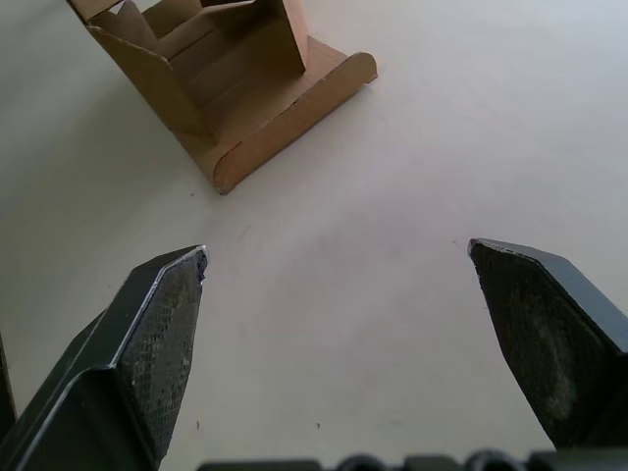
[request] Do you have the pale table in sight? (Y/N)
[reply] Y
[request] which one is more distant pixel [169, 150] or pixel [101, 340]
[reply] pixel [169, 150]
[request] Find a small cardboard box and give the pixel.
[reply] [211, 73]
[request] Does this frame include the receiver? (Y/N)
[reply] N
